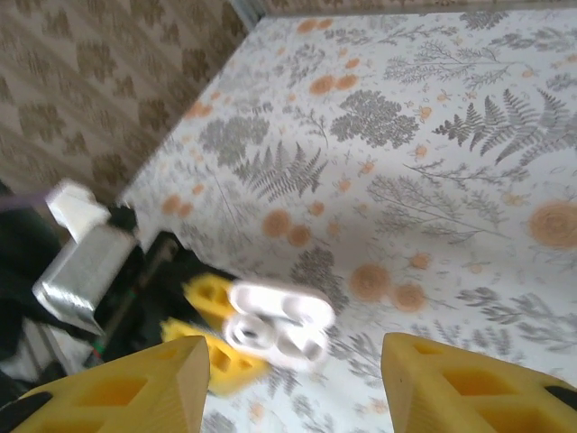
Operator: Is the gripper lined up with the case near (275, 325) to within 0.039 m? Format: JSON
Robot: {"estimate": false}
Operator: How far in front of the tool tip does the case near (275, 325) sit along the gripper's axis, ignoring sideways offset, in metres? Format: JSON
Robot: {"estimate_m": 0.085}
